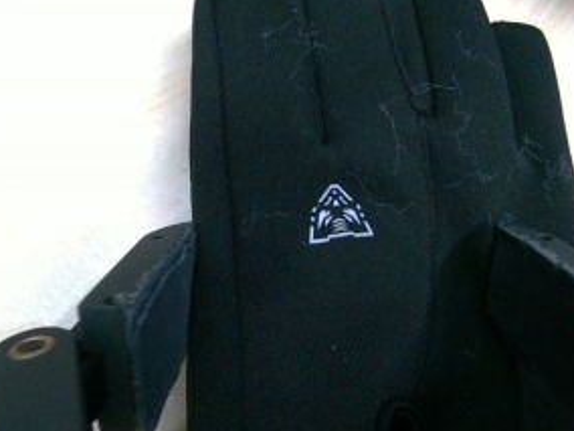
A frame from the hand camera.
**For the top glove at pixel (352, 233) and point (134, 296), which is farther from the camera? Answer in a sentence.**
Seen from the camera, of the top glove at pixel (352, 233) and point (134, 296) the further one is the top glove at pixel (352, 233).

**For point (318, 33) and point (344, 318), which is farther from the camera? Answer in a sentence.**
Seen from the camera, of point (318, 33) and point (344, 318) the further one is point (318, 33).

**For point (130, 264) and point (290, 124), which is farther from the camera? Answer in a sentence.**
Seen from the camera, of point (130, 264) and point (290, 124) the further one is point (290, 124).

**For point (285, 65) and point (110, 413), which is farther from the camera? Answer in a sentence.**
Seen from the camera, of point (285, 65) and point (110, 413) the further one is point (285, 65).

